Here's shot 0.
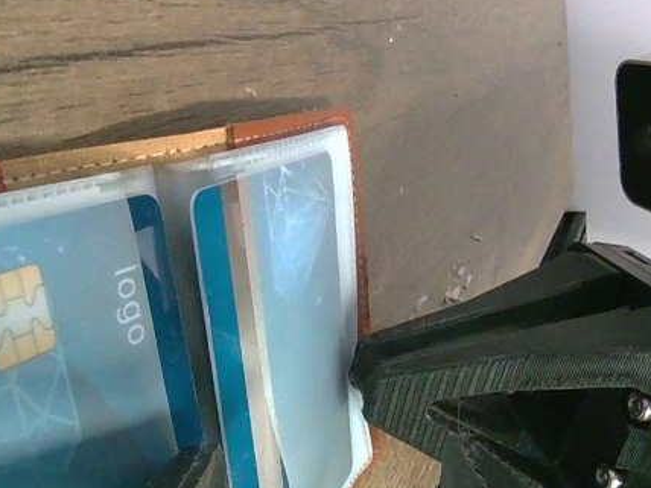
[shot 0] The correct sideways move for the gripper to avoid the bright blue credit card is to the right.
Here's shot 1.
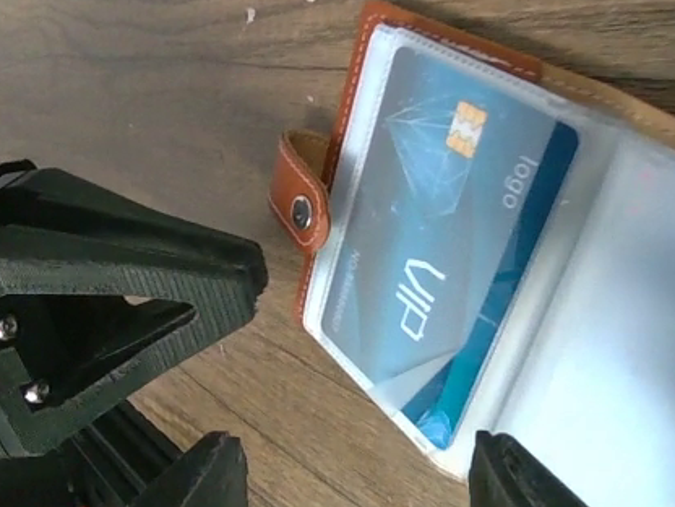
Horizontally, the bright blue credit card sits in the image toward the right.
